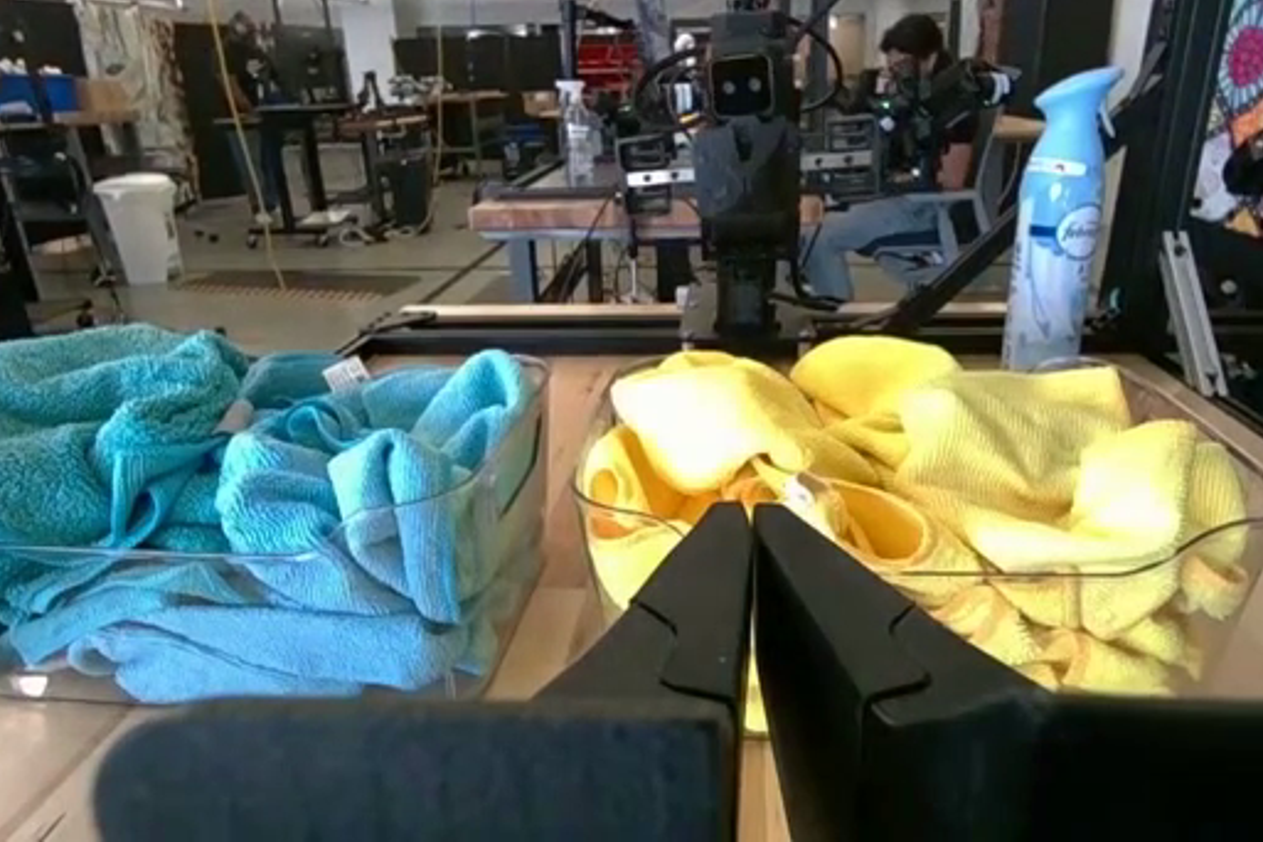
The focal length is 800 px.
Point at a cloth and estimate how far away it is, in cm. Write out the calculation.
Position in the image: (1040, 510)
Endpoints: (584, 459), (1245, 549)
Size in the image = √((1245 − 584)² + (549 − 459)²) = 667 px
Physical size ≈ 23.4 cm
Depth = focal length × physical size ÷ size in the image = 800 × 23.4 ÷ 667 = 28.1 cm
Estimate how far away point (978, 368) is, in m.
0.717
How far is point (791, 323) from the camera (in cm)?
75.8
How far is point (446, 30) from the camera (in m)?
4.565
